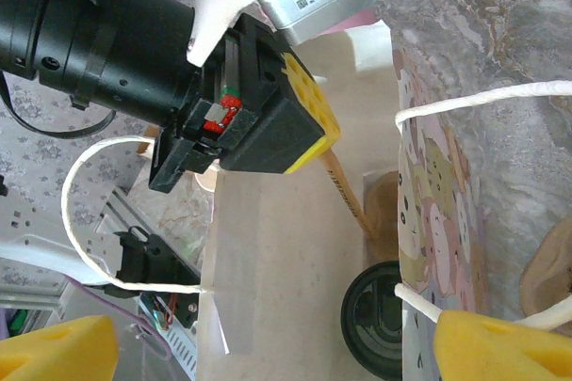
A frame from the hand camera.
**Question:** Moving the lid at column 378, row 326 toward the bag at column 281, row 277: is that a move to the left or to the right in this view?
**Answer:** Left.

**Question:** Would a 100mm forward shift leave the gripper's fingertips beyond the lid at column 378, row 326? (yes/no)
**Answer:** No.

